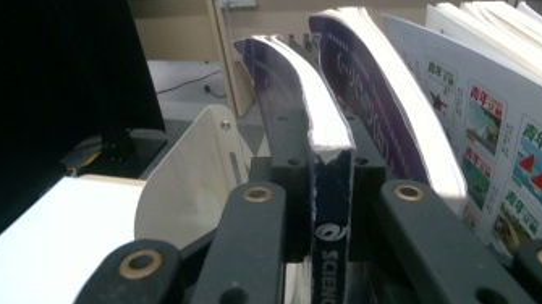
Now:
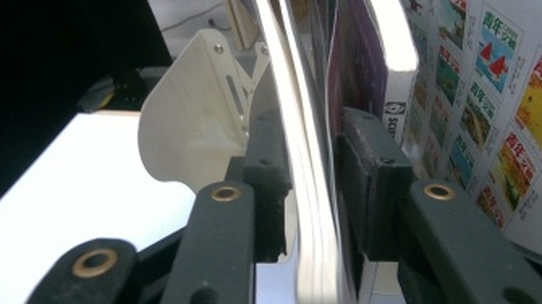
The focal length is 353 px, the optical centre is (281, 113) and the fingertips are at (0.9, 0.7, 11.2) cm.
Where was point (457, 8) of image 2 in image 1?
[490, 114]
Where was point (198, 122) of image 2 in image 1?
[194, 195]
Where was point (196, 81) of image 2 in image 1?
[199, 155]
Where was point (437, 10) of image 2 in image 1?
[466, 112]
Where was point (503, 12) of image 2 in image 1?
out of view
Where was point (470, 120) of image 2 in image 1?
[505, 230]
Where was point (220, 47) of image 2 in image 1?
[227, 124]
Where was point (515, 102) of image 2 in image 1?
out of view
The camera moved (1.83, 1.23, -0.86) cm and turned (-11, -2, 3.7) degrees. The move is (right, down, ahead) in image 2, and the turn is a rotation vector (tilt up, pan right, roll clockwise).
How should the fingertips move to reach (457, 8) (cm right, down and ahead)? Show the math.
In image 1: (490, 114)
Lens distortion: small
With the camera's turn undone = (490, 114) rotated by (11, 2, -3.7) degrees = (509, 30)
Disparity in x = 509 - 457 = 52 px
Pixels from centre = 509 - 281 = 228 px
Depth = (focal length * move right - pixels from centre * move ahead) / disparity = (353 * 1.83 - 228 * (-0.86)) / 52 = (645.99 - (-196.08)) / 52 = 842.07 / 52 = 16.2 cm
Right of the camera = (x - centre x) * depth / focal length = (457 - 281) * 16.2 / 353 = 8.1 cm
Down from the camera = (y - centre y) * depth / focal length = (8 - 113) * 16.2 / 353 = -4.8 cm
From the fingertips = (right, down, depth) - fingertips = (8.1, -4.8, 16.2) - (0.9, 0.7, 11.2) = (7.2, -5.5, 5.0) cm
Between the fingers? no
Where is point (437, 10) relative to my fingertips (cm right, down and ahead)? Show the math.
In image 1: (466, 112)
Lens distortion: small
With the camera's turn undone = (466, 112) rotated by (11, 2, -3.7) degrees = (484, 30)
Disparity in x = 484 - 437 = 47 px
Pixels from centre = 484 - 281 = 203 px
Depth = (focal length * move right - pixels from centre * move ahead) / disparity = (353 * 1.83 - 203 * (-0.86)) / 47 = (645.99 - (-174.58)) / 47 = 820.57 / 47 = 17.5 cm
Right of the camera = (x - centre x) * depth / focal length = (437 - 281) * 17.5 / 353 = 7.7 cm
Down from the camera = (y - centre y) * depth / focal length = (10 - 113) * 17.5 / 353 = -5.1 cm
From the fingertips = (right, down, depth) - fingertips = (7.7, -5.1, 17.5) - (0.9, 0.7, 11.2) = (6.8, -5.8, 6.3) cm
Between the fingers? no
